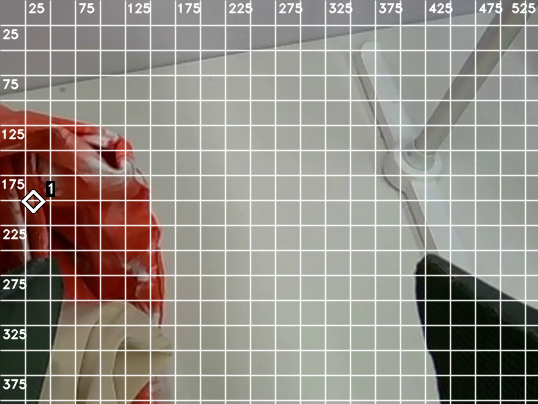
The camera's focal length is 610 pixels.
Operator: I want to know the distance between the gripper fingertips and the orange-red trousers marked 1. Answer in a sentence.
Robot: Distance is 0.303 meters.
